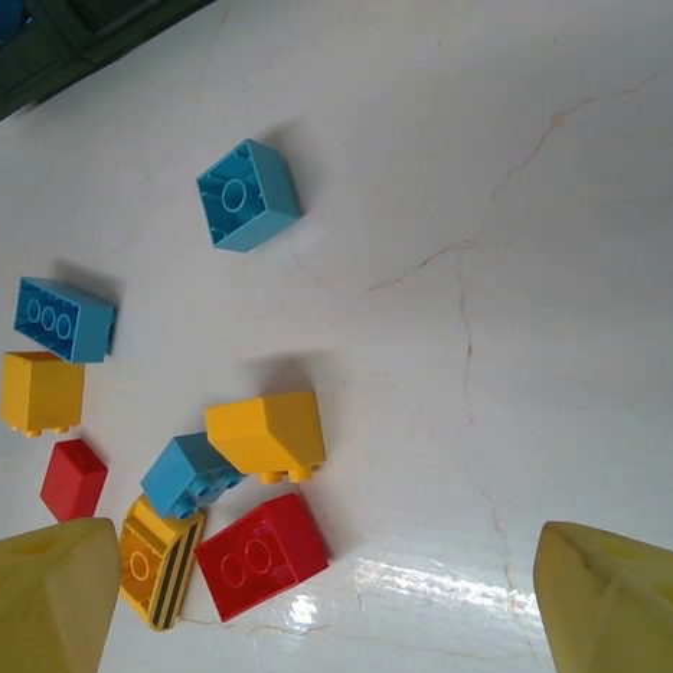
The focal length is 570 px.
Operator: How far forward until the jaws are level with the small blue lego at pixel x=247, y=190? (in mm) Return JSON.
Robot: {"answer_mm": 153}
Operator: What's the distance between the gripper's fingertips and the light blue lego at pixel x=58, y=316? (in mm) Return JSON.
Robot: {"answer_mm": 252}
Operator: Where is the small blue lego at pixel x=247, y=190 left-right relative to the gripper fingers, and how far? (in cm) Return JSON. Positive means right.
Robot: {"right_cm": -3.1}
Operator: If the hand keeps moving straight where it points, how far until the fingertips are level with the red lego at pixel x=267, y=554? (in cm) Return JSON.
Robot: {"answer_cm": 8.6}
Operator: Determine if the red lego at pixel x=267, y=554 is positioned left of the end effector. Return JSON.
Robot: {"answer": true}
